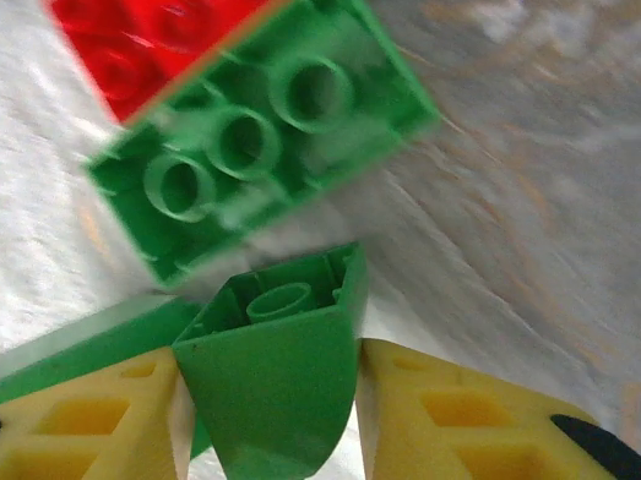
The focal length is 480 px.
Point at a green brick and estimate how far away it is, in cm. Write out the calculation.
Location: (297, 105)
Edges: (117, 213), (386, 36)
Apparent span = √((386 − 117)² + (213 − 36)²) = 322 px
Actual span ≈ 6.4 cm
Depth = focal length × actual span / apparent span = 480 × 6.4 / 322 = 9.5 cm
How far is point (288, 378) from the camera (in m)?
0.080
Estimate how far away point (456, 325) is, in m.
0.104
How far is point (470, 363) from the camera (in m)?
0.105
